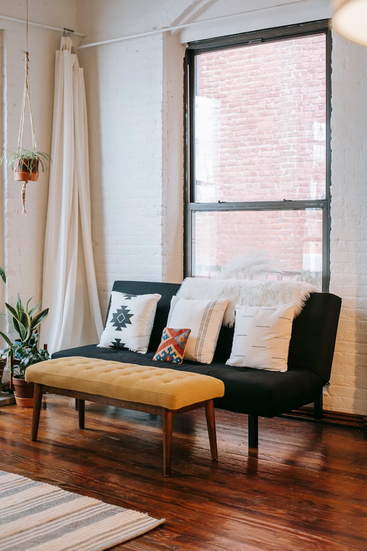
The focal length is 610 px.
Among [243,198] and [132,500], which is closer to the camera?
[132,500]

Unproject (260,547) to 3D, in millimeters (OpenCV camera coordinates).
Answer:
(299, 1053, 2348)

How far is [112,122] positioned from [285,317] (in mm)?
2434

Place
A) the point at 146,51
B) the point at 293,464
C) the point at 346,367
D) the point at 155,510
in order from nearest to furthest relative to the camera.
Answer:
1. the point at 155,510
2. the point at 293,464
3. the point at 346,367
4. the point at 146,51

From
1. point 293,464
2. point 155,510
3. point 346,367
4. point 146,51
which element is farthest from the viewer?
point 146,51

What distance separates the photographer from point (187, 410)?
3211 mm

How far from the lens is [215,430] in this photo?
11.0 feet

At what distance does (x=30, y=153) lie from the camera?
180 inches

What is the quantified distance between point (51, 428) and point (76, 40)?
3398 millimetres

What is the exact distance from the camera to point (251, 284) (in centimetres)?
429

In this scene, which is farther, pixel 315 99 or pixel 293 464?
pixel 315 99

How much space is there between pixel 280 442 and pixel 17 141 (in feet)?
10.3

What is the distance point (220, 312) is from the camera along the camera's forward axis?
420cm

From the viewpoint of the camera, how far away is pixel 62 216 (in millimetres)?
5188

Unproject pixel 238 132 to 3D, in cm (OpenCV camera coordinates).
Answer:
(44, -113, 481)

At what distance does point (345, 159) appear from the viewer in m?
4.13

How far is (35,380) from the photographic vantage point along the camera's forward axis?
3.73 m

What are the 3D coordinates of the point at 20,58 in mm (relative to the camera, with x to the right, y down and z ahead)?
(-1337, -1782, 4977)

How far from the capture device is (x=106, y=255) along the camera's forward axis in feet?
17.6

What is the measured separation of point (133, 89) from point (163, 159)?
67cm

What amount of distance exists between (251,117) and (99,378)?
8.04 feet

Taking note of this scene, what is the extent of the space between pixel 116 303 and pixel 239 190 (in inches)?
52.1
